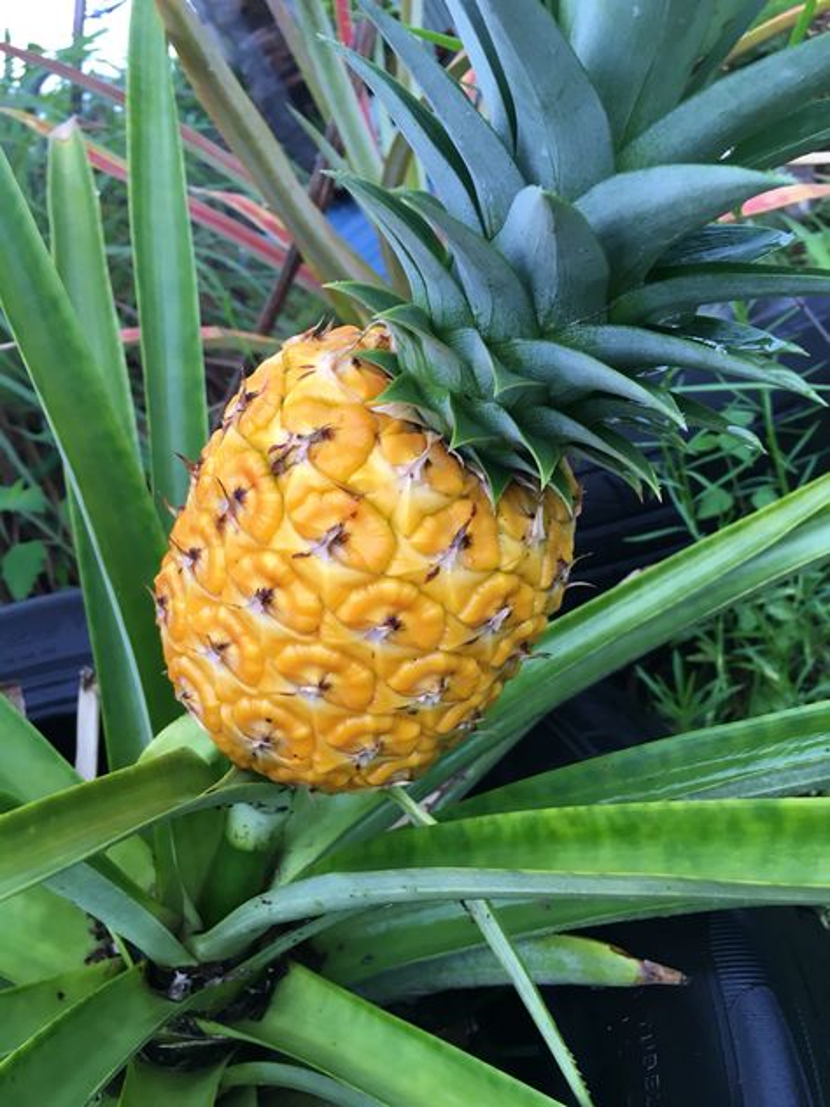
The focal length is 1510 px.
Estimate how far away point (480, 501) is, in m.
0.447
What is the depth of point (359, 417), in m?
0.444
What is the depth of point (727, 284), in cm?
44.3
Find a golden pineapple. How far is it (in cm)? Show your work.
Pixel: (349, 577)
Edges: (324, 335), (363, 787)
Span in the image = √((363 - 324)² + (787 - 335)²) = 454 px
Actual span ≈ 13.5 cm
Distance from the camera = focal length · actual span / span in the image = 1510 · 13.5 / 454 = 44.9 cm
